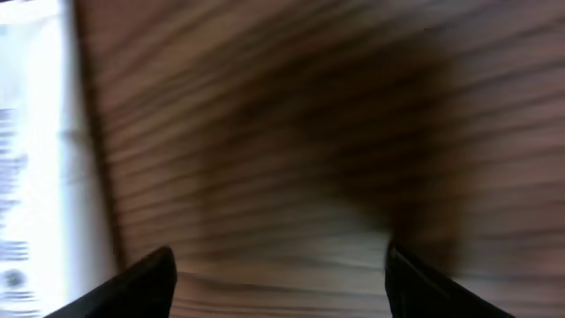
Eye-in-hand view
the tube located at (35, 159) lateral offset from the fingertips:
Left: 0.103 meters
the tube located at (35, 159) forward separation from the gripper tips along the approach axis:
0.036 meters
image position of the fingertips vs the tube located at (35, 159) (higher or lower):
Lower
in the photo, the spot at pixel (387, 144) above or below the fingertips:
Above
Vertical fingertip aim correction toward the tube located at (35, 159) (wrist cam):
Up
